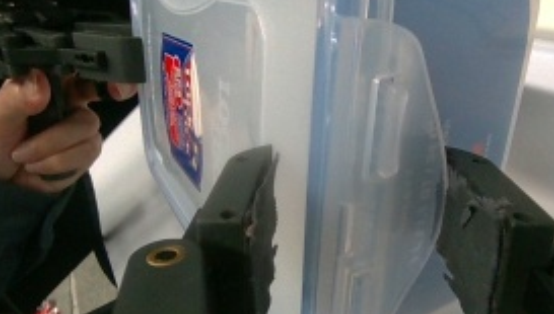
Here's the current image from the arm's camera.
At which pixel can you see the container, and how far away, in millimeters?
<250, 13>, 111 millimeters

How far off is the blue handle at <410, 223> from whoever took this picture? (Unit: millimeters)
can't see any blue handle

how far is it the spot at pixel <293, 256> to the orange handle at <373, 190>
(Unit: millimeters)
not in the image

